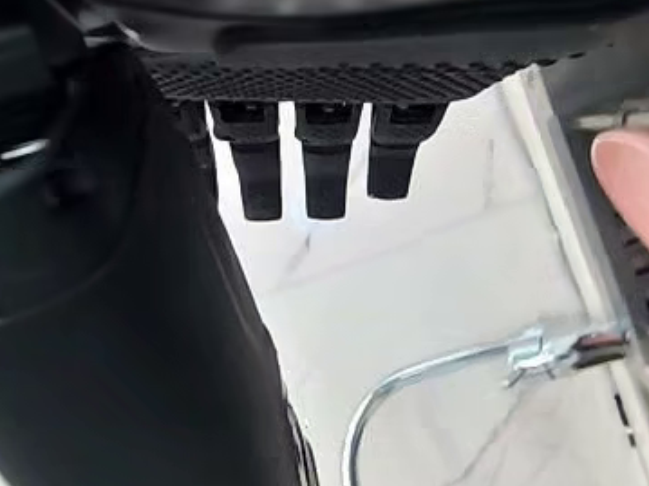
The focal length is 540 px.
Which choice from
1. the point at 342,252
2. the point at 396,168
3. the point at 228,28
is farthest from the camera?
the point at 342,252

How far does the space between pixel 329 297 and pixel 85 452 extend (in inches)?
17.29

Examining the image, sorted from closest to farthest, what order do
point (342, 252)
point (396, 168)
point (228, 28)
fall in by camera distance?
point (228, 28) < point (396, 168) < point (342, 252)

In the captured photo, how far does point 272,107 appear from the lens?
0.129 metres

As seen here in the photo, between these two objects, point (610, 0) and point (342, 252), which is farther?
point (342, 252)

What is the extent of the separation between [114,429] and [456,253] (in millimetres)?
468

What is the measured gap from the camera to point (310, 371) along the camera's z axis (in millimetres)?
512

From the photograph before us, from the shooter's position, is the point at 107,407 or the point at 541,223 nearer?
the point at 107,407

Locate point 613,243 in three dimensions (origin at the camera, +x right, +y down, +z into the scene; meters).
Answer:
(0.223, -0.001, 0.431)

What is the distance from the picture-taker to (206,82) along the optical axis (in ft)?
0.266

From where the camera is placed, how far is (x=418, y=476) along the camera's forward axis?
1.774 feet

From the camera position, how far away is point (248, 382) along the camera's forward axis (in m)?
0.075

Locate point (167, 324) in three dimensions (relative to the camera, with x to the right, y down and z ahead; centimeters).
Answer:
(-1.8, 0.9, 6.3)

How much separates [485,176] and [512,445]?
0.259 metres

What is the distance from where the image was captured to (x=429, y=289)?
51.3 cm

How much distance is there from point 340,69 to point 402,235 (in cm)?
43.3

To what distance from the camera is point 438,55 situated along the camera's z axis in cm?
6.5

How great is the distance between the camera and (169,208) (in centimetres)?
6.1

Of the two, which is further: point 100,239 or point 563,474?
point 563,474

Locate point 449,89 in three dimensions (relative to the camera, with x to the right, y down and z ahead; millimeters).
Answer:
(20, -25, 87)

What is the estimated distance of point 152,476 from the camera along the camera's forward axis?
0.071 meters

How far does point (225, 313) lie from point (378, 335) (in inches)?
17.94
